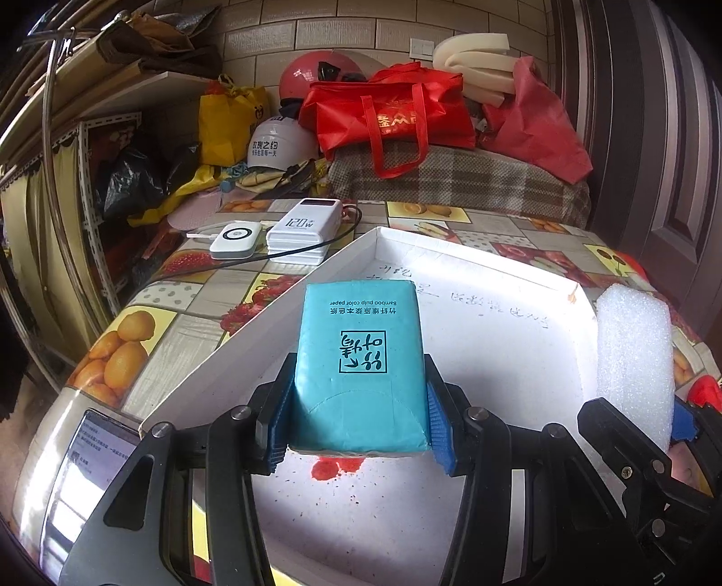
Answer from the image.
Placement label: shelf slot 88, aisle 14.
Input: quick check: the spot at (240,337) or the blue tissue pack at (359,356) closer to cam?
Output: the blue tissue pack at (359,356)
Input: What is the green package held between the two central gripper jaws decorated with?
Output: The package is turquoise blue, with dark printed characters.
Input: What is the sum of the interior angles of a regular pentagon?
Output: 540 degrees
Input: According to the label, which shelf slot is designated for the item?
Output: Slot 88
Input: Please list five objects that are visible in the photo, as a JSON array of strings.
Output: ["turquoise pack", "red bag", "shallow white box", "yellow bag", "white foam block"]
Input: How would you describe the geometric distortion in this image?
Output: The image shows strong wide-angle distortion, with straight lines curving towards the edges.
